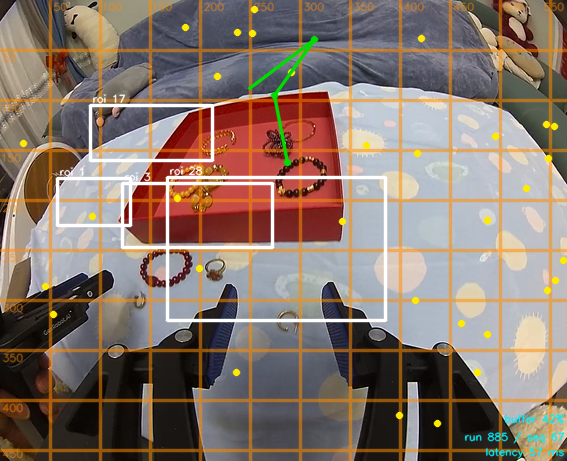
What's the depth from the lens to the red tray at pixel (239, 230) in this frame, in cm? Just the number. 21.3
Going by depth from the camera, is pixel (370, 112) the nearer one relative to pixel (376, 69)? Yes.
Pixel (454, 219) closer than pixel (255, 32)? Yes.
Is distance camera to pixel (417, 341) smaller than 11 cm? No.
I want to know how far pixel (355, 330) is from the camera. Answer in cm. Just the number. 8.1
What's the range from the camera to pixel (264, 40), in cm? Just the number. 90.4
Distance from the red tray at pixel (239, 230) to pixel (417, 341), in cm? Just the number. 18.2
